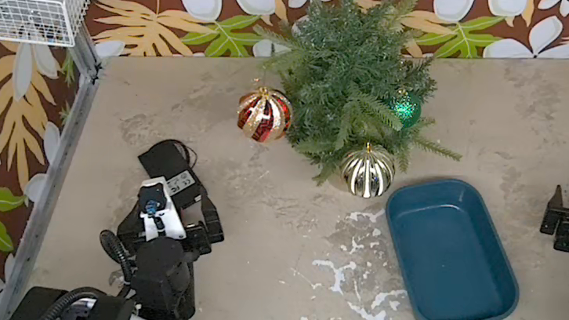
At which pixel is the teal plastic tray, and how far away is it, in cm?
(454, 263), 94.7 cm
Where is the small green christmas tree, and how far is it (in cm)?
(356, 84), 83.1 cm
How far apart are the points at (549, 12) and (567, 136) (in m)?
0.263
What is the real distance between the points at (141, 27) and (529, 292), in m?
0.901
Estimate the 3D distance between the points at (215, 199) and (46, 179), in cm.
35.3
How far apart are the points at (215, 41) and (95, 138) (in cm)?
31.6
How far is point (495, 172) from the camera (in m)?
1.057
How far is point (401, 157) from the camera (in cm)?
86.3
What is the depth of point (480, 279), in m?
0.948
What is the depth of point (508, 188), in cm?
104.6
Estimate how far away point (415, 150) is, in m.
0.867
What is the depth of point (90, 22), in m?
1.185
